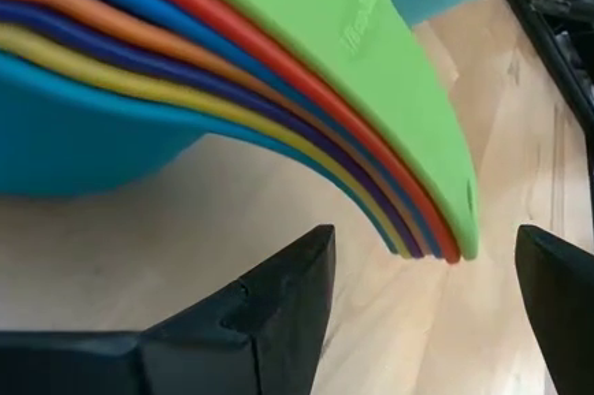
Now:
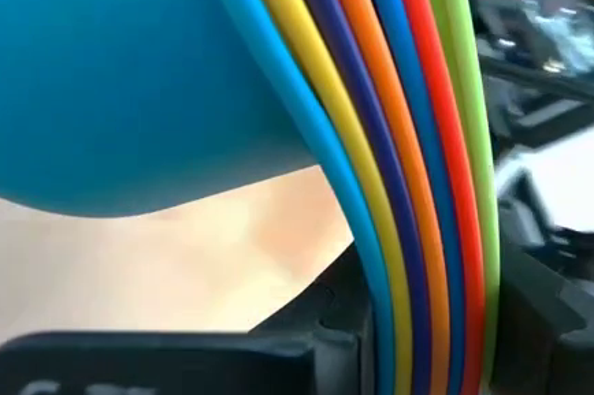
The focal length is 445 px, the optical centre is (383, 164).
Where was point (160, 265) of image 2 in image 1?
hidden
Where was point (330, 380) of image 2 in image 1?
on the gripper
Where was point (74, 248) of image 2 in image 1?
hidden
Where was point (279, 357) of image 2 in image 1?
on the gripper
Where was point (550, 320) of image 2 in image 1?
on the gripper
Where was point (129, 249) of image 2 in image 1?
hidden
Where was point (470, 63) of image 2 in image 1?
moved
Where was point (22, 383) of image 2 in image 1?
on the gripper
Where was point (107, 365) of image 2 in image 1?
on the gripper
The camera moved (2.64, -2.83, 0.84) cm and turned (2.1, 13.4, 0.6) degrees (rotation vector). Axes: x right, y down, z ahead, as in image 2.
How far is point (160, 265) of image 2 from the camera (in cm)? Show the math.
Same point in image 1: hidden, so can't triangulate
Depth ~ 17.1 cm
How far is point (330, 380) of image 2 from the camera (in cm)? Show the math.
Same point in image 1: it moves with the camera, so can't triangulate
Depth ~ 4.6 cm
